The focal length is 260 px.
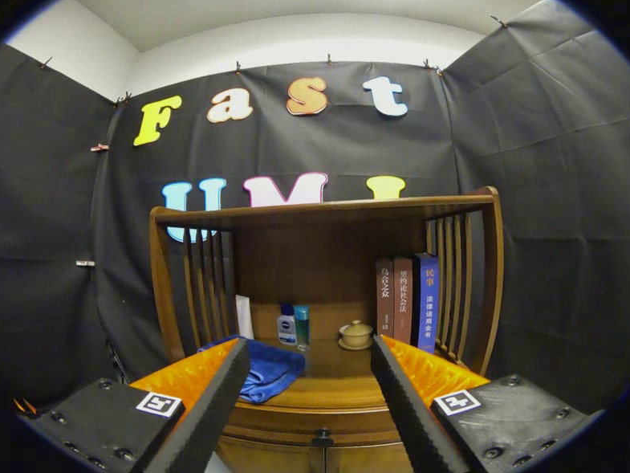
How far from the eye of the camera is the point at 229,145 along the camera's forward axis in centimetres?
108.3

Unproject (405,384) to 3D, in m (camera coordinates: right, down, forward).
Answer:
(0.037, 0.069, 0.086)

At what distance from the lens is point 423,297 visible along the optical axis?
0.487 m

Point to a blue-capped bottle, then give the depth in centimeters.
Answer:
(287, 328), 63.7 centimeters

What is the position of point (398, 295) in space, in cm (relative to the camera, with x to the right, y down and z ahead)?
(17.2, 14.0, 50.9)

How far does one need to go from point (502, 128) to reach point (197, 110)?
56.76 inches

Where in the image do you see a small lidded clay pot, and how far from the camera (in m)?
(356, 334), 0.574 m

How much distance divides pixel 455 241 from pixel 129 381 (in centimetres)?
173.3

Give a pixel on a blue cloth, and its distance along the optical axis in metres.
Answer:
(270, 372), 0.413 metres

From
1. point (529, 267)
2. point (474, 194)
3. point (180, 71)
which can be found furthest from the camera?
point (180, 71)

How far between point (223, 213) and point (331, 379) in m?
0.413

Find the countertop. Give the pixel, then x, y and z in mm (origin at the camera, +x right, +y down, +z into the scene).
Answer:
(346, 384), at (61, 326, 429)

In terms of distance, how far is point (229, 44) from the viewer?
1.160 meters

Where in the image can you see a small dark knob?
(322, 438)

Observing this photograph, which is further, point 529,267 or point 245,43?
point 245,43

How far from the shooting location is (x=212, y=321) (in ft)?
1.904

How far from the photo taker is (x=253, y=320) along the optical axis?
27.92 inches

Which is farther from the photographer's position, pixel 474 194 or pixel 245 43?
pixel 245 43

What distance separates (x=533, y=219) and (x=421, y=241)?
1.622 feet

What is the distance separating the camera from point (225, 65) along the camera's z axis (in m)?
1.141

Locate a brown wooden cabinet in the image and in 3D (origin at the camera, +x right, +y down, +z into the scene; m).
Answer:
(322, 255), at (0.019, 0.059, 0.698)

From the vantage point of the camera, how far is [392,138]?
3.468 feet

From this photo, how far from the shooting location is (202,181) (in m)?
1.072
